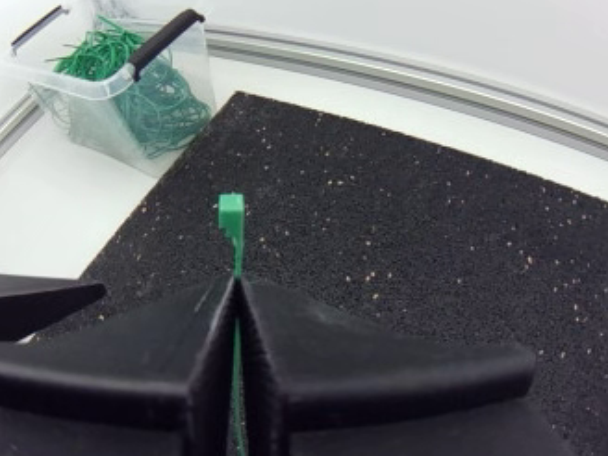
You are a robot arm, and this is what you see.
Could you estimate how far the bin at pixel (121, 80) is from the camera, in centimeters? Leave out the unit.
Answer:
36.3
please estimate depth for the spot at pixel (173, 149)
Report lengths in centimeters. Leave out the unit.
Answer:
51.4
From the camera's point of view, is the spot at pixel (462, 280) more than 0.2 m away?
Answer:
Yes.
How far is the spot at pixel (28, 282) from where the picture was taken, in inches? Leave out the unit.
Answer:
6.8
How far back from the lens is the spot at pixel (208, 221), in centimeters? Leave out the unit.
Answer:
45.7
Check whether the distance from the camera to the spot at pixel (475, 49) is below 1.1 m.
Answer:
Yes.
